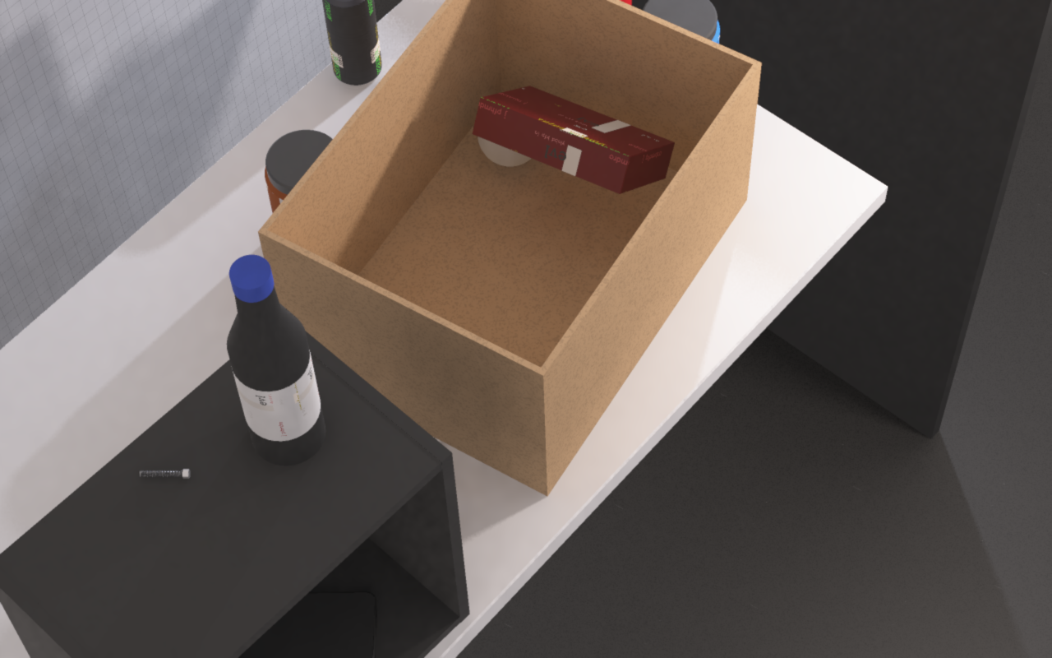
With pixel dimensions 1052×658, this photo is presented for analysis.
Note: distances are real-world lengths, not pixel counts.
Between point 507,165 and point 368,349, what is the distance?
313mm

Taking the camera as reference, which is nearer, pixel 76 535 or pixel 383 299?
pixel 76 535

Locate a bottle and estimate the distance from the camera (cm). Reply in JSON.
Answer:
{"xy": [273, 368], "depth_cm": 157.9}

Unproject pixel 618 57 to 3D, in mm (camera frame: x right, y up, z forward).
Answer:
(92, 270, 2120)

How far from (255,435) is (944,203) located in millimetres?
1231

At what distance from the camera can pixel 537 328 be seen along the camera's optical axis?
2.12m

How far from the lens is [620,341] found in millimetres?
2007

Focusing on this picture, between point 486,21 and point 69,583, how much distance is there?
787mm

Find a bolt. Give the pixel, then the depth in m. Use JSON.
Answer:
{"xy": [182, 473], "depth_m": 1.688}

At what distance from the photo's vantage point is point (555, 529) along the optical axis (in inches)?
78.74

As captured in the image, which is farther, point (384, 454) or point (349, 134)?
point (349, 134)

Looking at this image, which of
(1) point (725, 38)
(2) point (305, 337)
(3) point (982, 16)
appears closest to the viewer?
(2) point (305, 337)

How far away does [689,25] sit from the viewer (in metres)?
2.16

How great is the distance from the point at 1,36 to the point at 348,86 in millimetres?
377

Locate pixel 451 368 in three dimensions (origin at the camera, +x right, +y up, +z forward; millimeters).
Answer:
(-67, -35, 1919)

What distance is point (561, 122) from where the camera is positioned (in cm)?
206.6

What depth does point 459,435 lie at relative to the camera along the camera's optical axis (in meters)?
2.02

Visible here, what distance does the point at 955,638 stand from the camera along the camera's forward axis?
2883 mm

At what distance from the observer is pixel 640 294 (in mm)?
1995
